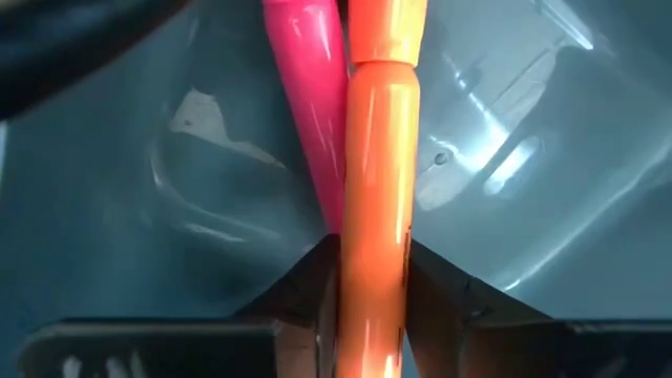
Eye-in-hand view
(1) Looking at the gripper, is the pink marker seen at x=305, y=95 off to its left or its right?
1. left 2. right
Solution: 1
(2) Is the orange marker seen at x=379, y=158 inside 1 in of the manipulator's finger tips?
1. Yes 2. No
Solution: 2
